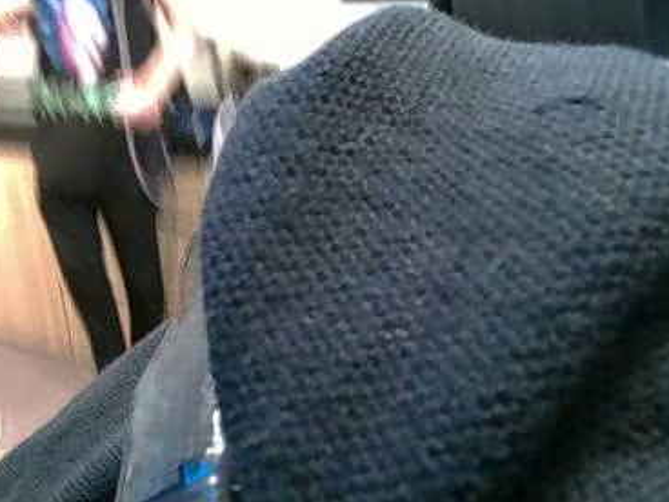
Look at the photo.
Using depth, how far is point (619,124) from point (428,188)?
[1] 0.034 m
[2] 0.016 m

2

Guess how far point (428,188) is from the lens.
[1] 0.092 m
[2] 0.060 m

2

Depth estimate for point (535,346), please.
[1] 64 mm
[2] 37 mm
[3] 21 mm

1

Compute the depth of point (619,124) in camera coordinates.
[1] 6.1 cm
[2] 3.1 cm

1

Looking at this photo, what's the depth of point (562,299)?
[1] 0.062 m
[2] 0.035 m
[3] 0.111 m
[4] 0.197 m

1

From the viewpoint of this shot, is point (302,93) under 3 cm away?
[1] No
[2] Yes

1

